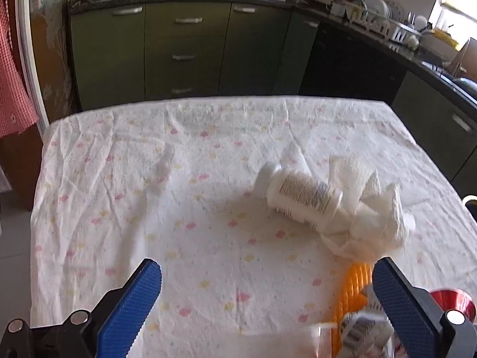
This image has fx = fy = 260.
Grasp planning: width of the white bottle at (x=304, y=199) (inches)?
Answer:
Looks like 1.8 inches.
How much is the distance from the white flowered cloth at (x=149, y=180) to the white bottle at (x=304, y=199) (inches)?
Answer:
I'd say 6.6 inches.
How big is the white bottle at (x=304, y=199) along its longest side (inches)?
Answer:
It comes to about 3.3 inches.
